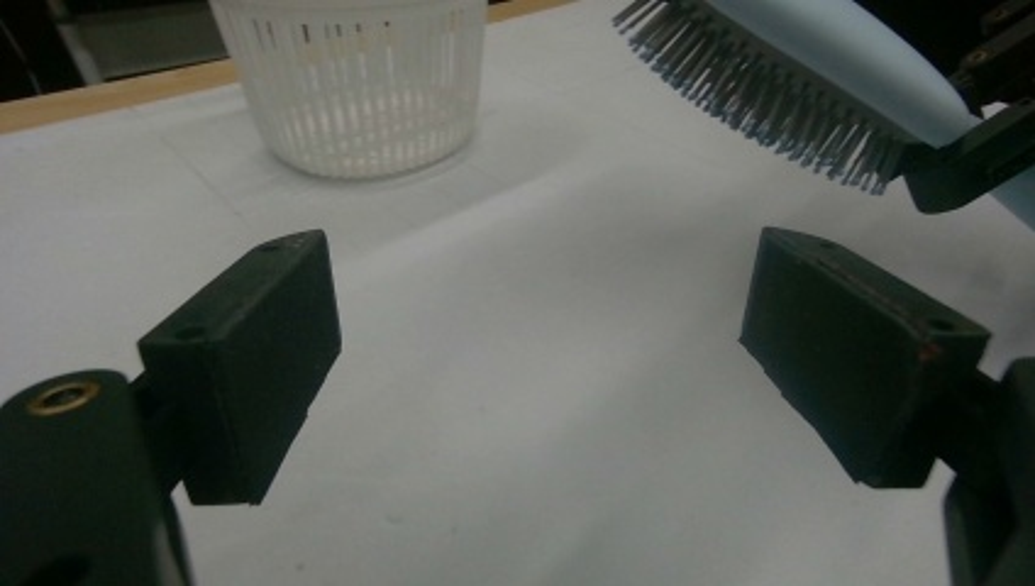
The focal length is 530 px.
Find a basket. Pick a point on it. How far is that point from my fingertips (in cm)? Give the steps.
Where the fingertips would meet: at (541, 270), depth ≈ 10.8 cm
Basket: at (357, 67), depth ≈ 24.3 cm
Forward = object depth - fingertip depth = 24.3 - 10.8 = 13.5 cm
Right of the fingertips ≈ -7.9 cm
Down from the fingertips ≈ -10.0 cm
Distance = √(forward² + right² + down²) = √(13.5² + (-7.9)² + (-10.0)²) = 18.6 cm
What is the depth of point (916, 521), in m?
0.172
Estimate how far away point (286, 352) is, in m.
0.083
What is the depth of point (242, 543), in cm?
15.0
